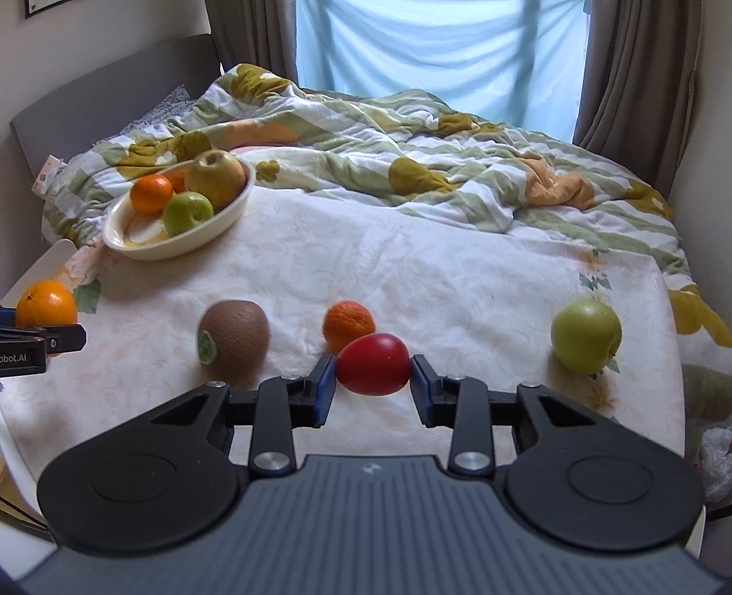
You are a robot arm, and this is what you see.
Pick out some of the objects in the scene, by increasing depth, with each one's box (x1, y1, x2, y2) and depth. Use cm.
- green apple: [551, 298, 622, 375], 19.2 cm
- brown kiwi: [197, 300, 270, 387], 19.9 cm
- green apple: [162, 191, 214, 237], 28.6 cm
- green apple: [186, 149, 247, 212], 32.9 cm
- white oval bowl: [102, 159, 256, 260], 33.3 cm
- floral blanket: [43, 65, 732, 429], 89.3 cm
- grey curtain: [205, 0, 297, 82], 118.7 cm

